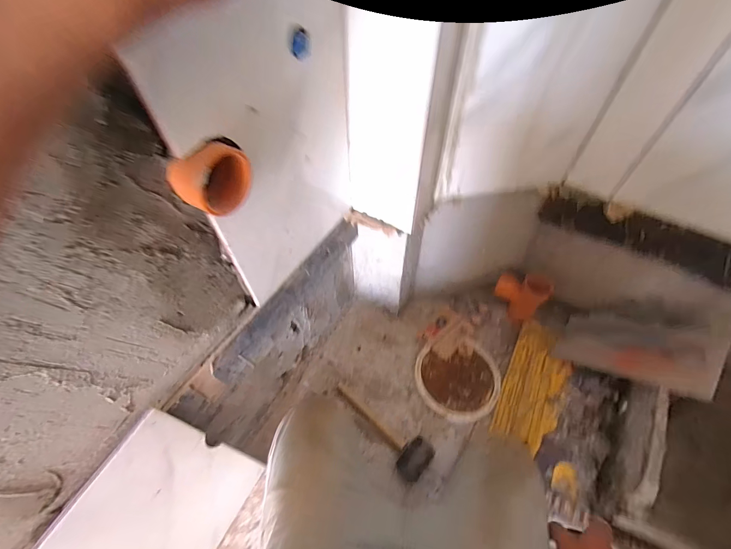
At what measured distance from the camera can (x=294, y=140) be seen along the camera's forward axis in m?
0.420

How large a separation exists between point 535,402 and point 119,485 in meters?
0.801

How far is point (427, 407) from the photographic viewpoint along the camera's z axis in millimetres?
814

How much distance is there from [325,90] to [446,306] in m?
0.673

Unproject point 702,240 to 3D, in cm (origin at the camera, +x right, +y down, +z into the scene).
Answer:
(60.5, -6.0, 63.1)

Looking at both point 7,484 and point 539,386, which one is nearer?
point 7,484

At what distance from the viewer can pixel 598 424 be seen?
774 millimetres

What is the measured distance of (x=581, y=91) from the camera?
528 millimetres

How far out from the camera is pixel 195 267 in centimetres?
40.9

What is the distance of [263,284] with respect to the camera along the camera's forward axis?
520 millimetres

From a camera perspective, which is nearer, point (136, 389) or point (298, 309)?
point (136, 389)

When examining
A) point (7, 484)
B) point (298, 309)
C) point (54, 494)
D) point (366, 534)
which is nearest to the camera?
point (7, 484)

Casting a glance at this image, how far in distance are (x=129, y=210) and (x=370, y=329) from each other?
26.43 inches

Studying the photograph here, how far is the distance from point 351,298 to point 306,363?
0.210 metres

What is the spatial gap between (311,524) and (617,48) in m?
0.790

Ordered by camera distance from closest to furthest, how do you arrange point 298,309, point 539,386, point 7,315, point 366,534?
point 7,315, point 366,534, point 298,309, point 539,386

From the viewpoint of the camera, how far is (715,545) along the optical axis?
616 millimetres

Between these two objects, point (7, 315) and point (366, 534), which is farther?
point (366, 534)

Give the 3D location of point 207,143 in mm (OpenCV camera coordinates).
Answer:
(-144, -119, 317)

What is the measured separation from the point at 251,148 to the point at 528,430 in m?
0.799

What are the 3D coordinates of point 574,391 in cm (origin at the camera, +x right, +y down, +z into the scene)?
(49.2, 27.6, 82.7)

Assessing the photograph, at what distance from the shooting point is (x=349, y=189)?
616 millimetres

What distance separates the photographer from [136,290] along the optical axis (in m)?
0.356
